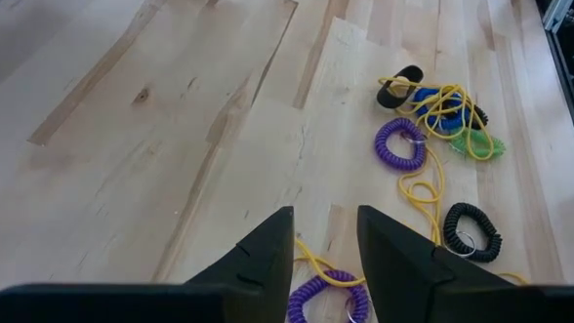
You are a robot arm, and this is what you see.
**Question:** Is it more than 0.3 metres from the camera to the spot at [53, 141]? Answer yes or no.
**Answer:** No.

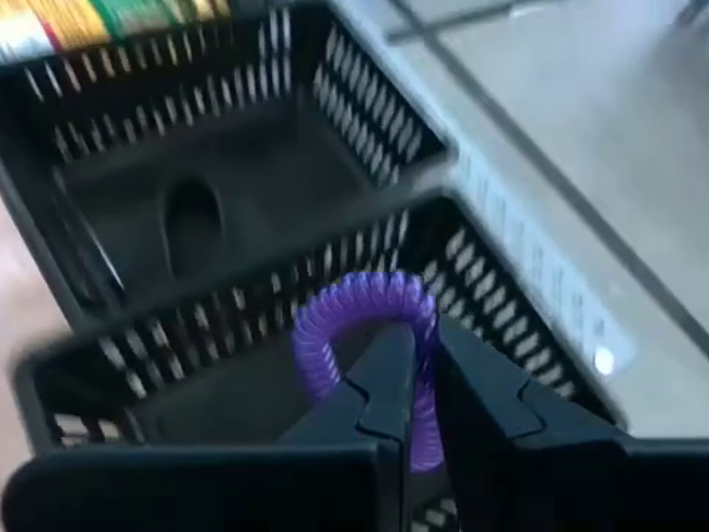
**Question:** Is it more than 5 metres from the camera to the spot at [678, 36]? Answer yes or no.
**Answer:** No.

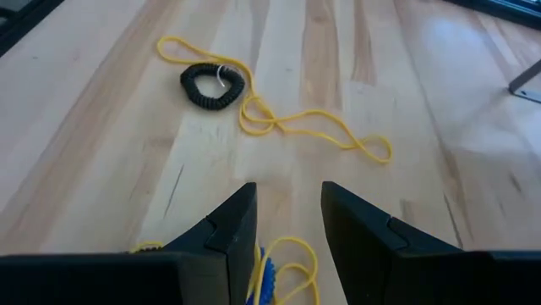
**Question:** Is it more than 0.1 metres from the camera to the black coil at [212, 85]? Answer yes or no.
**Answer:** Yes.

